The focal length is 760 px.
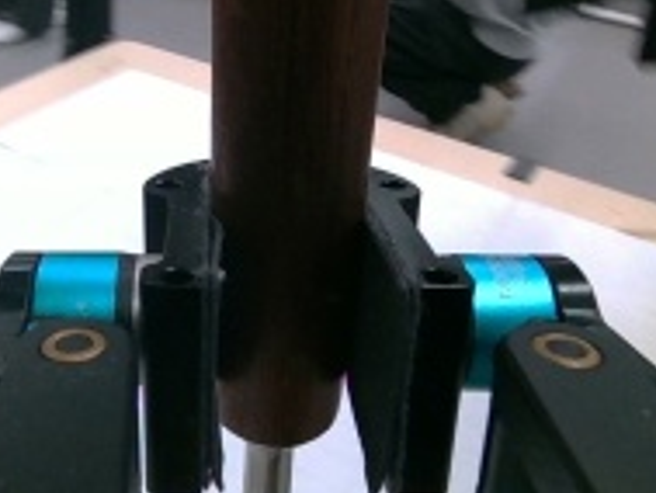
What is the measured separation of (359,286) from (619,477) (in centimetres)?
4.2

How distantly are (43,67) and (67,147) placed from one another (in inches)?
70.64

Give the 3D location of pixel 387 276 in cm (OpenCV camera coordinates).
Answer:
(0.6, 0.3, 8.7)

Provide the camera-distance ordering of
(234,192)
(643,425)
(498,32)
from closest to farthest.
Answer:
1. (643,425)
2. (234,192)
3. (498,32)

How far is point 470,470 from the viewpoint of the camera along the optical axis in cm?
38.7

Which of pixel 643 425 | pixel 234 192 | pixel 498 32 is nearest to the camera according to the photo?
pixel 643 425

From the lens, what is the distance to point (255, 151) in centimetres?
8.5

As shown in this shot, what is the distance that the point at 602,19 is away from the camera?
3387mm

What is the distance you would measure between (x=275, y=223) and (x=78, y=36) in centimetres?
154.6

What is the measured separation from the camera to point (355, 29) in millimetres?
81

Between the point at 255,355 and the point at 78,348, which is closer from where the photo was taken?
the point at 78,348

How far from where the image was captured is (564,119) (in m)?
2.45

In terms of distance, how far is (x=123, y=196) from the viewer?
534 mm

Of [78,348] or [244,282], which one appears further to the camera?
[244,282]

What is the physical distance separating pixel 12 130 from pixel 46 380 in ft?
1.92

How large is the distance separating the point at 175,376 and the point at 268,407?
0.93 inches

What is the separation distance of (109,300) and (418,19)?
6.451ft

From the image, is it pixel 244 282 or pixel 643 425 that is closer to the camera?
pixel 643 425

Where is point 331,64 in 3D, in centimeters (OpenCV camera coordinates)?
(0.0, -2.0, 8.1)

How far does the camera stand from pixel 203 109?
0.67 m

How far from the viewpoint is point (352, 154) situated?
0.09 meters

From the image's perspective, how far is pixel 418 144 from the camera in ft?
2.23

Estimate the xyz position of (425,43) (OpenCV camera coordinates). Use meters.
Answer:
(0.240, -0.517, 1.945)
